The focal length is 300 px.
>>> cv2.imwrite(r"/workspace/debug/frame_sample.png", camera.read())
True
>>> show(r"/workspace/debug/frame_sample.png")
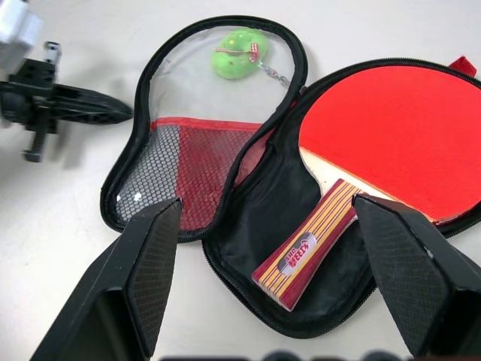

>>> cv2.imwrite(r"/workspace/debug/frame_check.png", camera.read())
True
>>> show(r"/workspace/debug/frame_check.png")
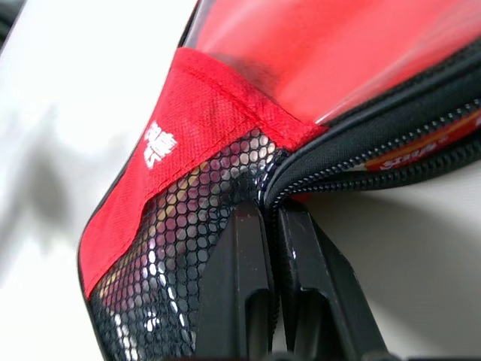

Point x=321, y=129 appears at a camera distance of 77 millimeters.
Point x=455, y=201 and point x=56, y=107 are 341 millimeters apart.
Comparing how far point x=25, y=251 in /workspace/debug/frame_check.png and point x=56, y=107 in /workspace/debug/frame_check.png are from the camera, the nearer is point x=25, y=251 in /workspace/debug/frame_check.png.
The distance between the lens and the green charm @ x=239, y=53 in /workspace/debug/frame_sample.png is 324 millimeters.
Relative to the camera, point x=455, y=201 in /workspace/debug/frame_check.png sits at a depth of 83 millimeters.
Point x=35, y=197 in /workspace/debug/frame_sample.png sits 282 millimeters from the camera.
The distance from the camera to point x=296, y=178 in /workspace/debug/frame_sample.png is 237 millimeters.
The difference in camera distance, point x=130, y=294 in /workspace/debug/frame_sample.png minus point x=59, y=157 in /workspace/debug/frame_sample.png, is -240 millimeters.
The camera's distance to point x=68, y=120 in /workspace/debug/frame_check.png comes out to 279 millimeters.
